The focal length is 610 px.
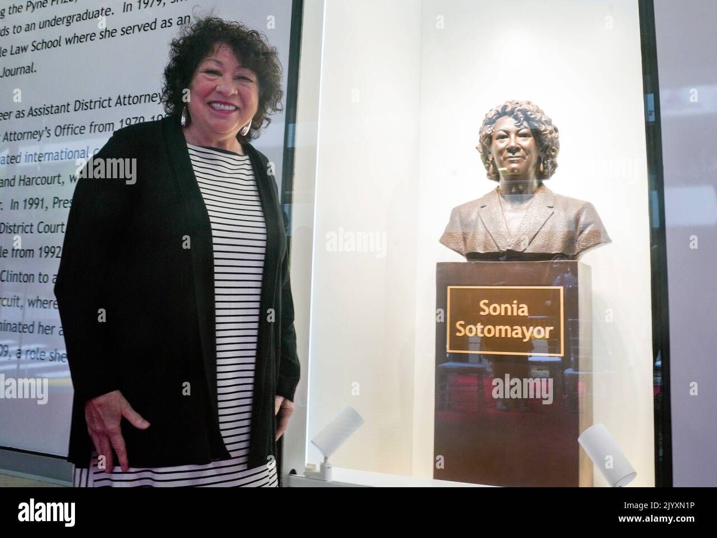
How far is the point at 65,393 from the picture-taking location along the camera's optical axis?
2.82 meters

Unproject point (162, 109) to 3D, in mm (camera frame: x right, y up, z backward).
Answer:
(-860, 702, -2692)

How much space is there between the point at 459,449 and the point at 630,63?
5.71ft

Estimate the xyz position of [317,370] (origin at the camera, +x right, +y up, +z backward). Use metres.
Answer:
(-0.18, -0.44, -2.63)

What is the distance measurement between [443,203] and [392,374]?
0.83 metres

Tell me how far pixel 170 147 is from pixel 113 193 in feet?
0.92

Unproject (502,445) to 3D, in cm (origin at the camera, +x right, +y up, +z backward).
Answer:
(57, -70, -243)

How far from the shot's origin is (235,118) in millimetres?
2508

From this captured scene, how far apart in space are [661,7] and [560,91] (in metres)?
0.61

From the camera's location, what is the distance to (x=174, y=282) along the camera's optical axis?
2.29m

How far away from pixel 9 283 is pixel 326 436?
1765mm

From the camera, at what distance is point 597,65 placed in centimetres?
274

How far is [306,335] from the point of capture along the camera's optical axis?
103 inches

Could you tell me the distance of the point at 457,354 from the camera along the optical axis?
254 cm

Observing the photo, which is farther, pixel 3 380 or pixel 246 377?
pixel 3 380

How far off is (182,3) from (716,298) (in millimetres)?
2516

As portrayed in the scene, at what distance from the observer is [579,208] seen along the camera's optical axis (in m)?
2.51

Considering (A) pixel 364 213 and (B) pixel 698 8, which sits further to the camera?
(A) pixel 364 213

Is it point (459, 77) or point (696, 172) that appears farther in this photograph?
point (459, 77)

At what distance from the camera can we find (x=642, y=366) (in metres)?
2.27

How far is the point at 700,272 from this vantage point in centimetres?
211
